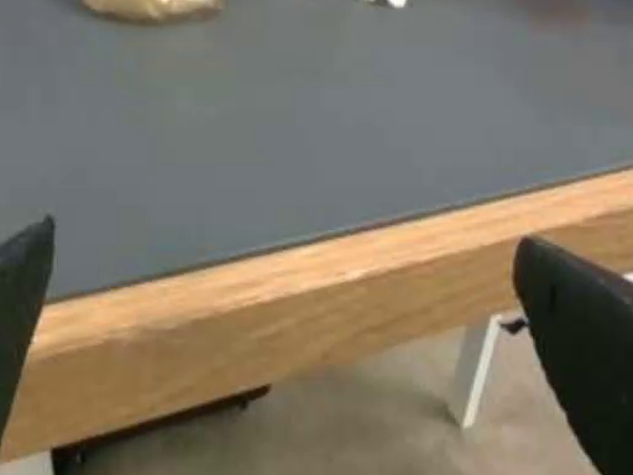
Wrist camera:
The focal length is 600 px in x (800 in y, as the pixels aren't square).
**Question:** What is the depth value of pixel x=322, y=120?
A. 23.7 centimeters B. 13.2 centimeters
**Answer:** A

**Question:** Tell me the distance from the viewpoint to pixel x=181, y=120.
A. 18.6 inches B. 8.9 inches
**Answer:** B

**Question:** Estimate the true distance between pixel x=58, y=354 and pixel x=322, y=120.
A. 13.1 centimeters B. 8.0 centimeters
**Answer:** A

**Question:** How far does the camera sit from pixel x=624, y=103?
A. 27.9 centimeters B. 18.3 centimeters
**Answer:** A

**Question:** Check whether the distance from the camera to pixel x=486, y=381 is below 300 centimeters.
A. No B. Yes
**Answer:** B

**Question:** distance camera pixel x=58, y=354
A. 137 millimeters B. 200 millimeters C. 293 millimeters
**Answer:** A

